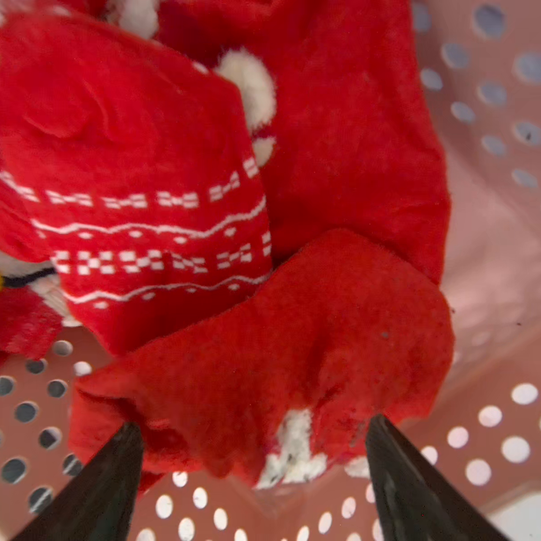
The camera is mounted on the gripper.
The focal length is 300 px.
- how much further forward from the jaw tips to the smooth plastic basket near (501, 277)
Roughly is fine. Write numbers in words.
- Two inches
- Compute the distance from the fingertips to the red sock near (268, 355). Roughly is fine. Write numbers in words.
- One inch
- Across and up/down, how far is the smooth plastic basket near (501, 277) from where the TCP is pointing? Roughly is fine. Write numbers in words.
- Right: four inches; up: one inch
